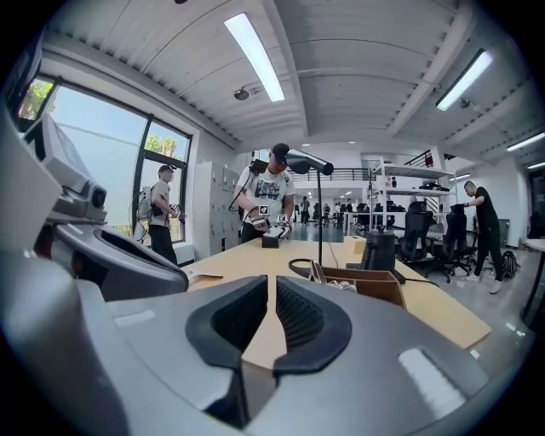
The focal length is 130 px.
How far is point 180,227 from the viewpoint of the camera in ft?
18.04

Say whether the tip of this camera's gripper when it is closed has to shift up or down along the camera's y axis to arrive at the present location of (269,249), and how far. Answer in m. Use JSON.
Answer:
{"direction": "down", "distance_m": 0.493}

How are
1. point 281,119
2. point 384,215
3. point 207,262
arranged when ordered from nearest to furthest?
point 207,262 → point 384,215 → point 281,119

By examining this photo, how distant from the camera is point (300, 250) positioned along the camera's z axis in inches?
81.52

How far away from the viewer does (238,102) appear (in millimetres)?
4494

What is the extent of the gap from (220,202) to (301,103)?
542.5 cm

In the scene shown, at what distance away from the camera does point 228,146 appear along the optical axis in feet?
24.41

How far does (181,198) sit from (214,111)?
458.2cm

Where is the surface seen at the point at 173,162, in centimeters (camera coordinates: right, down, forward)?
(-475.3, -260.9, 501.8)

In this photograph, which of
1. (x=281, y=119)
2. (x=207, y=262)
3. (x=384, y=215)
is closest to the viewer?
(x=207, y=262)

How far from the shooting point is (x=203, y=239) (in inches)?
204.35

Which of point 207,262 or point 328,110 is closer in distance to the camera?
point 207,262

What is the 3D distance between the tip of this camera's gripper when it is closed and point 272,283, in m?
1.16

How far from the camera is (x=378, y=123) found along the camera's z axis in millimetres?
4727

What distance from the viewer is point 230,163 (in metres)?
7.97

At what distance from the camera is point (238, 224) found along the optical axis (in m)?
7.28

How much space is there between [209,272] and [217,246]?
4.85 metres

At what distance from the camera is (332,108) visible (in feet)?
14.94

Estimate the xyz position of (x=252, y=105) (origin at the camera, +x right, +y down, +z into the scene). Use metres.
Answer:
(-0.899, -5.032, 4.715)

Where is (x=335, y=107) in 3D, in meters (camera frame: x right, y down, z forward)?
(2.882, -4.946, 4.462)

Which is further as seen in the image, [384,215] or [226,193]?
[226,193]

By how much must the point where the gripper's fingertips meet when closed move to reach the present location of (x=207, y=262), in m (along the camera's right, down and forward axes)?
(-0.775, 0.503, 1.299)

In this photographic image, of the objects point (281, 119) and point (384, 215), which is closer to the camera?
point (384, 215)

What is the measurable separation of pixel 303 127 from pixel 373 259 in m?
6.73

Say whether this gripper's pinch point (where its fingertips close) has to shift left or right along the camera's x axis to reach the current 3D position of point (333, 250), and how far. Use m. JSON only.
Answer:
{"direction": "right", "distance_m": 1.023}

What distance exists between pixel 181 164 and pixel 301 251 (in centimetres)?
683.2

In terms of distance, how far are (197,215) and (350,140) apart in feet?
28.35
